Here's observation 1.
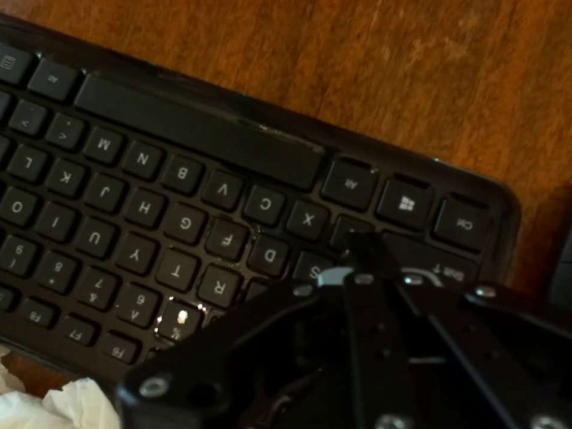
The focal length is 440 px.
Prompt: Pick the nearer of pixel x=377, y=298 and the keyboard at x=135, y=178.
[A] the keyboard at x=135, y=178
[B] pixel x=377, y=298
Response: [B] pixel x=377, y=298

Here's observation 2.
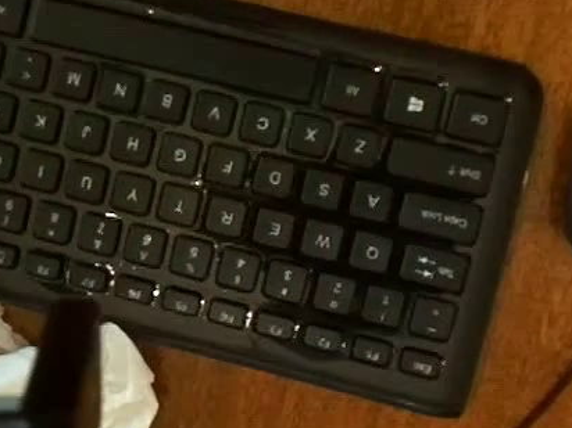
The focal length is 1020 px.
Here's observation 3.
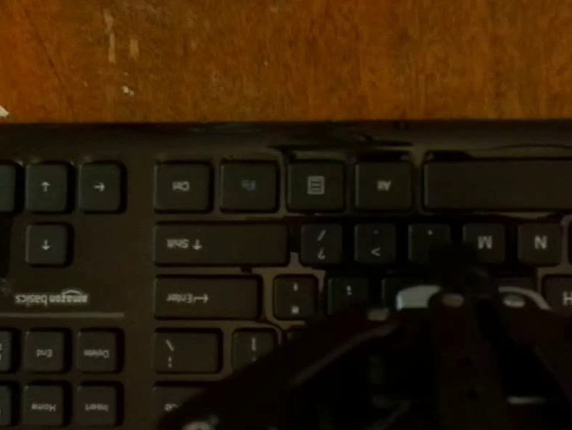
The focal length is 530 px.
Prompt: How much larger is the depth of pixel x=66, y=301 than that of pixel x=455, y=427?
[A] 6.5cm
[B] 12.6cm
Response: [B] 12.6cm

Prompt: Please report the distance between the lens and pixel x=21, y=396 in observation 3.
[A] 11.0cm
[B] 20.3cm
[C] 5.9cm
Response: [B] 20.3cm

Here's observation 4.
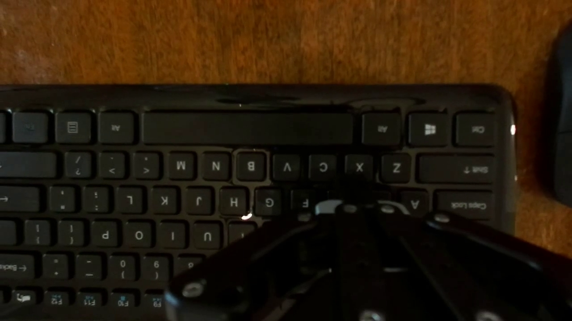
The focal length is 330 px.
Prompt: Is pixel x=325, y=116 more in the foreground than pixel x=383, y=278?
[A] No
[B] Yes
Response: [A] No

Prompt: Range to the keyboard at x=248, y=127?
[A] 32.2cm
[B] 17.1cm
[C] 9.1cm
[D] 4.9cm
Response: [B] 17.1cm

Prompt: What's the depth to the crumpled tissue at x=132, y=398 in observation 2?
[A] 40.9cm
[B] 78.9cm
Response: [A] 40.9cm

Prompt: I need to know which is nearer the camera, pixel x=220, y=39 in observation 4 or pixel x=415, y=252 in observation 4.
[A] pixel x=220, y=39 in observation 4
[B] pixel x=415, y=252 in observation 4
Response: [B] pixel x=415, y=252 in observation 4

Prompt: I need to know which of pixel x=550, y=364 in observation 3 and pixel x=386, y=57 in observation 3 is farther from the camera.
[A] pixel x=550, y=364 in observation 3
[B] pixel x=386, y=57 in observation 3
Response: [B] pixel x=386, y=57 in observation 3

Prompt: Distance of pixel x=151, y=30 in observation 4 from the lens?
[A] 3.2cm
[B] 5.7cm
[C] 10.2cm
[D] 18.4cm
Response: [D] 18.4cm

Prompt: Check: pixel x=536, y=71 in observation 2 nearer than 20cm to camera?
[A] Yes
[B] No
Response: [B] No

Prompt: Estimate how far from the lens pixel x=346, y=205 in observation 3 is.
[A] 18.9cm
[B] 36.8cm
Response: [A] 18.9cm

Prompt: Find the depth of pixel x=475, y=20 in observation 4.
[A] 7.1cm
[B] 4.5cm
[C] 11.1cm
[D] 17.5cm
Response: [D] 17.5cm

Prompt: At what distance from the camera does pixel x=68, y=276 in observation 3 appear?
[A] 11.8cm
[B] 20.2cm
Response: [B] 20.2cm

